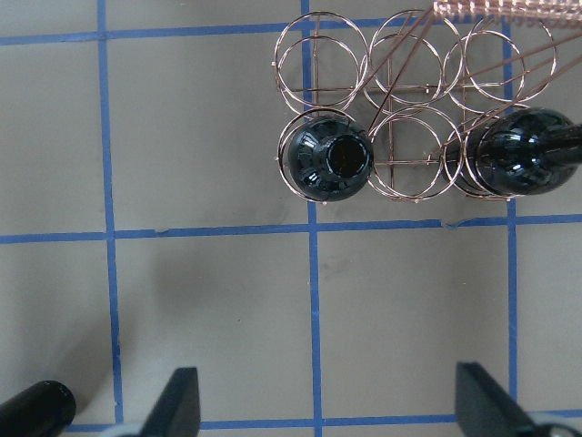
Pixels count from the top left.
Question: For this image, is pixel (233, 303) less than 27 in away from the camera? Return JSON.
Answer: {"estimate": true}

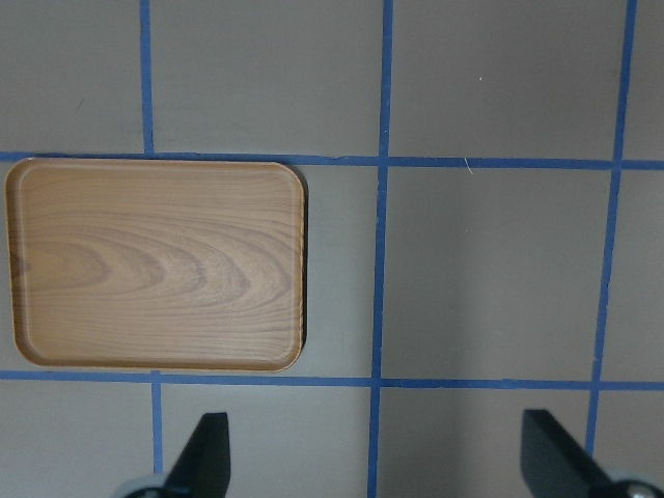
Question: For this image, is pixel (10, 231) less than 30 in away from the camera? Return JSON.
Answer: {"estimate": true}

